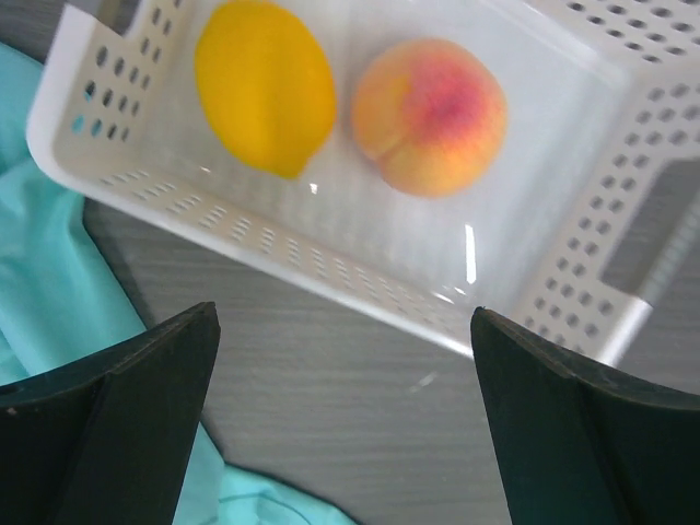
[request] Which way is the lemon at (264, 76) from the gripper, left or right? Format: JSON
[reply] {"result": "left"}
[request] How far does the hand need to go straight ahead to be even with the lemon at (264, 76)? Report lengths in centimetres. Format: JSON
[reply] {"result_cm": 10.4}
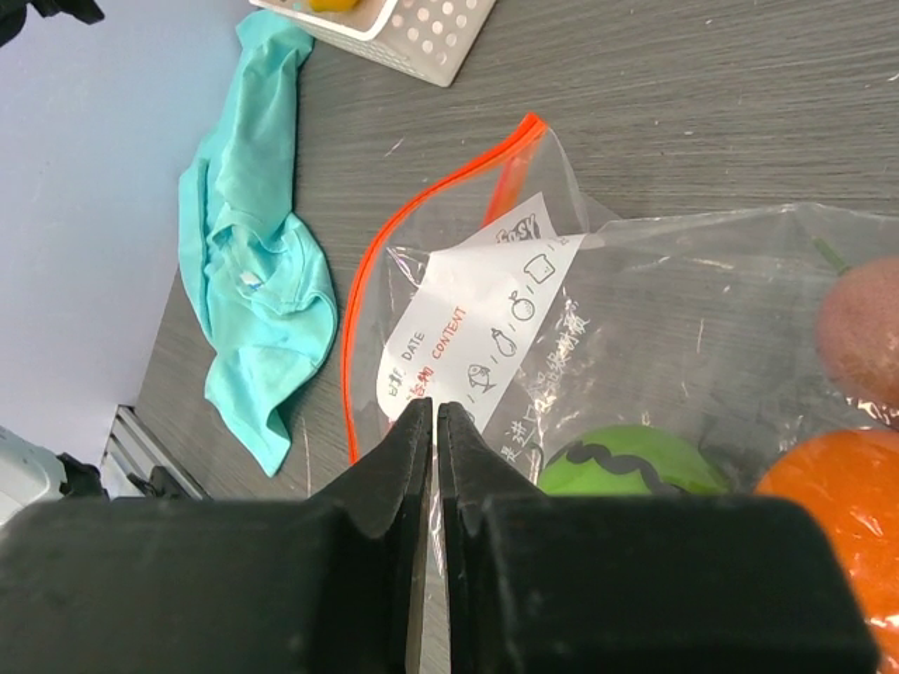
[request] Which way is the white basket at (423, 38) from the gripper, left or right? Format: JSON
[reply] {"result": "left"}
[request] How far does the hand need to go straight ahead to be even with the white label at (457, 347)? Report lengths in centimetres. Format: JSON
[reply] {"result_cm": 5.7}
